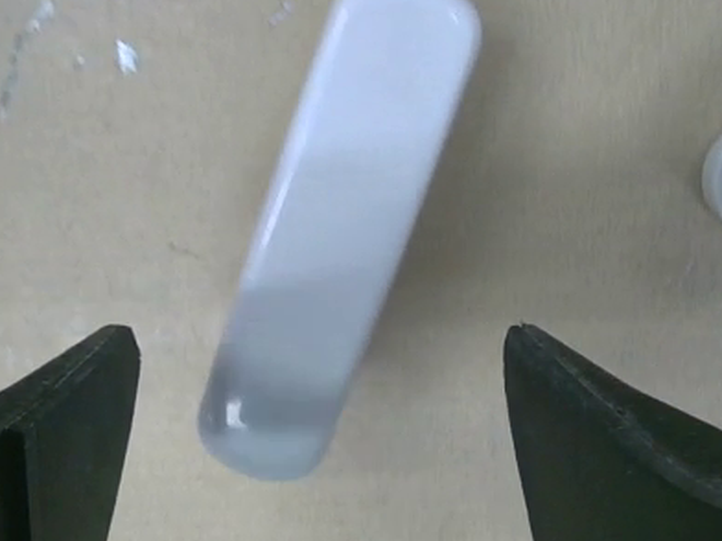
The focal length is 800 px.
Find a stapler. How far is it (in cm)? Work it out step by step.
Location: (343, 212)
Endpoints: (268, 199), (404, 248)
Size in pixels = √((404 - 268)² + (248 - 199)²) = 145 px
Actual size ≈ 2.7 cm
Distance = focal length · actual size / size in pixels = 800 · 2.7 / 145 = 14.9 cm
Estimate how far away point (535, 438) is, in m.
0.13
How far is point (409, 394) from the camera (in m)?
0.20
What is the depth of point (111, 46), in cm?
18.3
